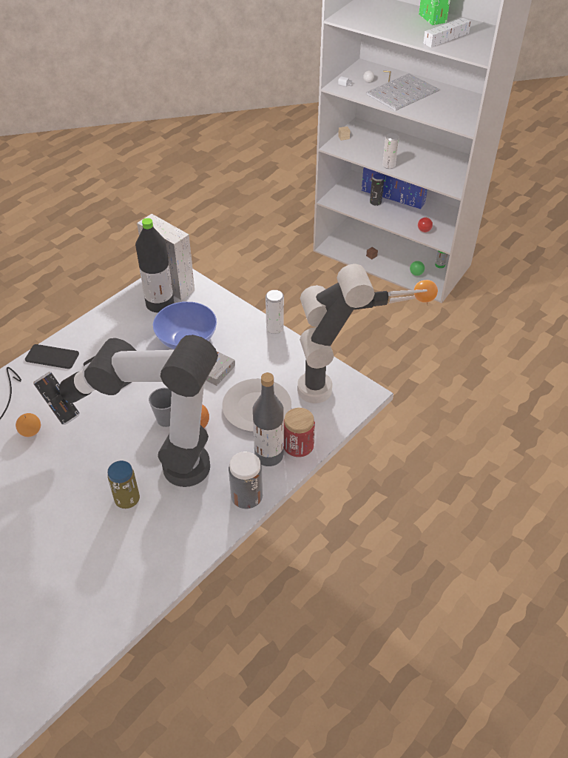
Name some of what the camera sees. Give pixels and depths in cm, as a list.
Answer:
- bottle [154, 268]: 227.9 cm
- cup [161, 406]: 212.0 cm

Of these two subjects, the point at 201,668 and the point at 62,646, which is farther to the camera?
the point at 201,668

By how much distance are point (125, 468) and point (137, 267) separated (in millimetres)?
1885

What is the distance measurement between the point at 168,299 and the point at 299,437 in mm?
692

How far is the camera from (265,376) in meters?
1.824

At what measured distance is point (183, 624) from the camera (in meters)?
2.429

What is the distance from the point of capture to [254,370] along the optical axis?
2247 mm

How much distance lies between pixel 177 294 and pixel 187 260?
0.126 meters

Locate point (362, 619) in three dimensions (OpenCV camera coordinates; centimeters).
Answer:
(24.3, 75.1, 244.0)

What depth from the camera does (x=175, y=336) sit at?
2333mm

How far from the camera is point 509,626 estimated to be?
7.960 feet

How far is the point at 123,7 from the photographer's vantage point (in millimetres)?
3972

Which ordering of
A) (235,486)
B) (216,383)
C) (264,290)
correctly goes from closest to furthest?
(235,486), (216,383), (264,290)

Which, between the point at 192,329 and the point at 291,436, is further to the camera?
the point at 192,329

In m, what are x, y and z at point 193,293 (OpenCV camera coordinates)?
(-0.286, -0.270, 2.468)

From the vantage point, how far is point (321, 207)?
138.50 inches

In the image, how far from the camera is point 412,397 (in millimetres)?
3056

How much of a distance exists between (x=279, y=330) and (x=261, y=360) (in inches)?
4.92
